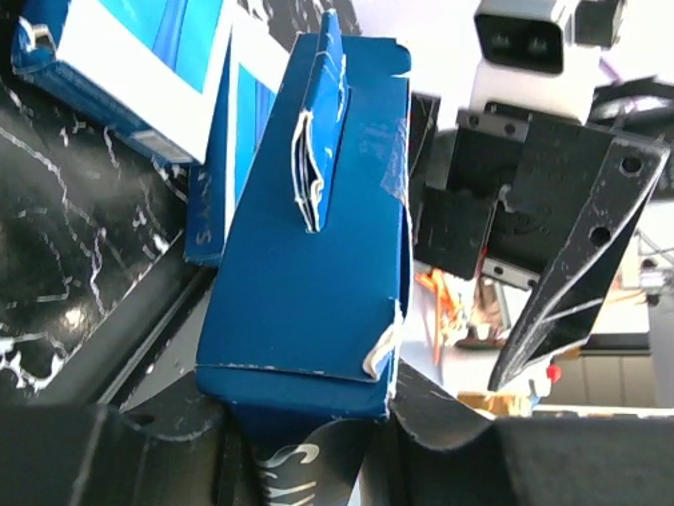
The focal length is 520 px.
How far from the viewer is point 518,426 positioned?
36 mm

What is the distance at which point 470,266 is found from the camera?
30.1 centimetres

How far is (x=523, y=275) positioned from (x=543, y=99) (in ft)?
0.309

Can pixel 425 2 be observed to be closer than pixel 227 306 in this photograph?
No

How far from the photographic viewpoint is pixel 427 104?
0.900 ft

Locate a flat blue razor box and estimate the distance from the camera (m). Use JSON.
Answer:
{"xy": [306, 239], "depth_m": 0.102}

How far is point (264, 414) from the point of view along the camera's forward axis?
7.9cm

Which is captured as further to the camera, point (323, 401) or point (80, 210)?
point (80, 210)

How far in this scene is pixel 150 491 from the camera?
0.035 metres

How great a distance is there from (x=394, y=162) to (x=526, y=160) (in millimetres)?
173

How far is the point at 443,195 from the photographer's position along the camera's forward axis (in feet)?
0.972

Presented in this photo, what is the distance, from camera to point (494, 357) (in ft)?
2.715

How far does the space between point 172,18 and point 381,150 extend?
0.241 metres

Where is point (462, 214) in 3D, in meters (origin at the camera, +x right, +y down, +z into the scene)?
(0.070, -0.022, 0.294)

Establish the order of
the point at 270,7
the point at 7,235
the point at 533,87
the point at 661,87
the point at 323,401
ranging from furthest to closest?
the point at 270,7
the point at 661,87
the point at 533,87
the point at 7,235
the point at 323,401

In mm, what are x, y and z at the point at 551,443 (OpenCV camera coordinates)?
(14, 12, 33)

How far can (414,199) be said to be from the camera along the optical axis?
28.7cm

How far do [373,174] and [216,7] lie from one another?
28.3 cm
